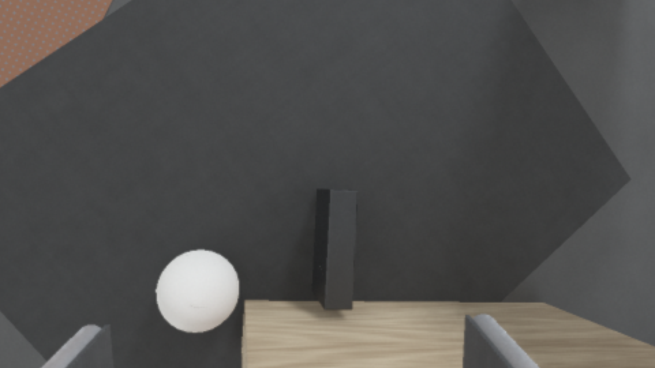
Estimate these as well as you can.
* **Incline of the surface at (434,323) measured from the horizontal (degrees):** 90
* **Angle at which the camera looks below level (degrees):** 78
